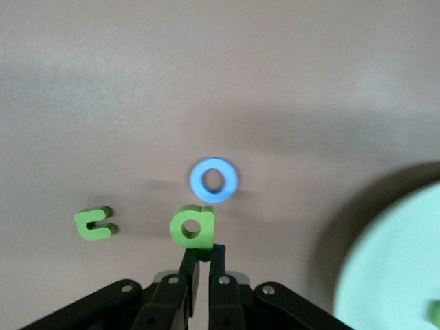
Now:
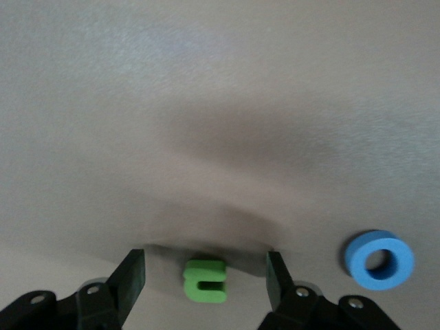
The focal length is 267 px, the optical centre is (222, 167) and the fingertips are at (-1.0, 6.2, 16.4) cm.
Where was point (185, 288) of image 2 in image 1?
[78, 229]
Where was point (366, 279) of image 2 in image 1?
[202, 192]
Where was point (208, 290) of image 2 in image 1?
[96, 229]
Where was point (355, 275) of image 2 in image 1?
[195, 189]
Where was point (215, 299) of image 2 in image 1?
[102, 235]
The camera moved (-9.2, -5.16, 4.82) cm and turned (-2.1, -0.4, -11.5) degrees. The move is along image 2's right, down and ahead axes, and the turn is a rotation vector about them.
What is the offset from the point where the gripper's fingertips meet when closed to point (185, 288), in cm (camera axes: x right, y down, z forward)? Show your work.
In image 1: (78, 229)
Lens distortion: small
With the camera's turn undone = (78, 229) rotated by (2.1, 0.4, 11.5) degrees = (73, 189)
Disparity in x = 73 − 185 = -112 px
Pixels from centre = 73 − 222 = -149 px
Depth = (focal length × move right − pixels from centre × move ahead) ÷ disparity = (267 × (-9.2) − (-149) × 4.82) ÷ (-112) = (-2456.4 − (-718.18)) ÷ (-112) = -1738.22 ÷ (-112) = 15.5 cm
Right of the camera = (x − centre x) × depth ÷ focal length = (185 − 222) × 15.5 ÷ 267 = -2.1 cm
Down from the camera = (y − centre y) × depth ÷ focal length = (288 − 167) × 15.5 ÷ 267 = 7.0 cm
Offset = (right, down, depth) − fingertips = (-2.1, 7.0, 15.5) − (-1.0, 6.2, 16.4) = (-1.1, 0.8, -0.9) cm
Between the fingers? yes
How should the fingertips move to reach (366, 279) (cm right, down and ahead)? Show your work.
In image 1: (202, 192)
Lens distortion: small
With the camera's turn undone = (202, 192) rotated by (2.1, 0.4, 11.5) degrees = (200, 178)
Disparity in x = 200 − 366 = -166 px
Pixels from centre = 200 − 222 = -22 px
Depth = (focal length × move right − pixels from centre × move ahead) ÷ disparity = (267 × (-9.2) − (-22) × 4.82) ÷ (-166) = (-2456.4 − (-106.04)) ÷ (-166) = -2350.36 ÷ (-166) = 14.2 cm
Right of the camera = (x − centre x) × depth ÷ focal length = (366 − 222) × 14.2 ÷ 267 = 7.7 cm
Down from the camera = (y − centre y) × depth ÷ focal length = (279 − 167) × 14.2 ÷ 267 = 6.0 cm
Offset = (right, down, depth) − fingertips = (7.7, 6.0, 14.2) − (-1.0, 6.2, 16.4) = (8.7, -0.2, -2.2) cm
Between the fingers? no
